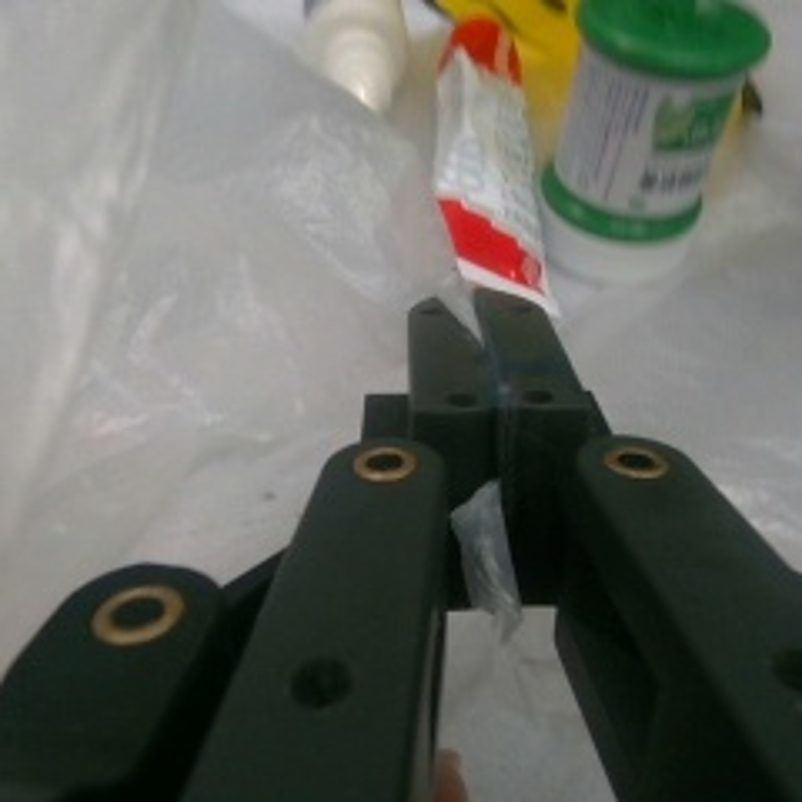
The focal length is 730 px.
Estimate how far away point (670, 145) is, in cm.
16.2
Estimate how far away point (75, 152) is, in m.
0.202
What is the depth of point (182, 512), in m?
0.134
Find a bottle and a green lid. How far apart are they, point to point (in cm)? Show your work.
Bottle: at (355, 45), depth ≈ 21.6 cm
Green lid: at (670, 38), depth ≈ 15.4 cm
Gap in the image plane ≈ 7.9 cm
Depth gap = 21.6 - 15.4 = 6.2 cm
Distance = √(gap in the image plane² + depth gap²) = √(7.9² + 6.2²) = 10.0 cm
